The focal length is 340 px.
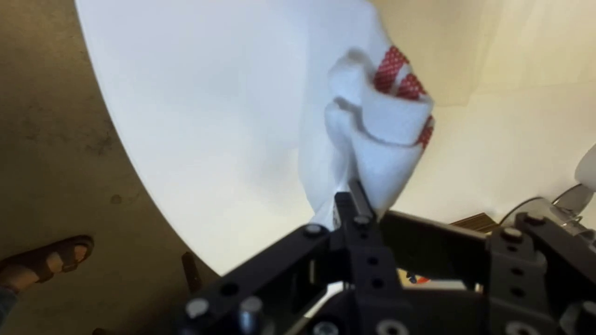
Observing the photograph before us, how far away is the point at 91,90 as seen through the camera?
0.94 meters

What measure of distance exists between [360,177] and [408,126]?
0.03 metres

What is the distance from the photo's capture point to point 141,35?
0.18 meters

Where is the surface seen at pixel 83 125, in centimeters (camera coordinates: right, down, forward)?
(-60.9, -12.2, 97.5)

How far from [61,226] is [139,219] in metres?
0.23

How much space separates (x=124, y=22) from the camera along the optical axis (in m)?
0.17

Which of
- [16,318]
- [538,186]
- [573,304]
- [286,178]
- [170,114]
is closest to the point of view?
[573,304]

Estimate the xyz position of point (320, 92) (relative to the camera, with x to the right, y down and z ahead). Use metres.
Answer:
(0.015, -0.049, 0.219)

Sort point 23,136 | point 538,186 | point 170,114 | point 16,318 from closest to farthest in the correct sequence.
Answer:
point 170,114
point 538,186
point 23,136
point 16,318

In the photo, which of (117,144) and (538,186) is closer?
(538,186)

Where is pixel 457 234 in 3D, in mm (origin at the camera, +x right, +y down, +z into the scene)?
(56, 23, 120)

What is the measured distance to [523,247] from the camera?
0.11 metres

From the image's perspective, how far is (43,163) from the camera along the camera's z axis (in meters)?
0.99

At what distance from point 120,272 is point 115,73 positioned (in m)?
1.30

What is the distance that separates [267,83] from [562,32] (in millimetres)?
262

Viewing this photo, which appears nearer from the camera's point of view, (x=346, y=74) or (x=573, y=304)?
(x=573, y=304)

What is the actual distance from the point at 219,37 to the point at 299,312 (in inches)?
6.07

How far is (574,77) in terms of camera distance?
1.101ft

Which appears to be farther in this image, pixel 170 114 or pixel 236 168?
pixel 236 168

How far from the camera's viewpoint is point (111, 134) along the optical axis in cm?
101.6

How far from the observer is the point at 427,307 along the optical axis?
0.09 m

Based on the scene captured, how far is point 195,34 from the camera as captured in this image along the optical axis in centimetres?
19.0

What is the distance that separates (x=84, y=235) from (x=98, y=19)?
3.886 ft
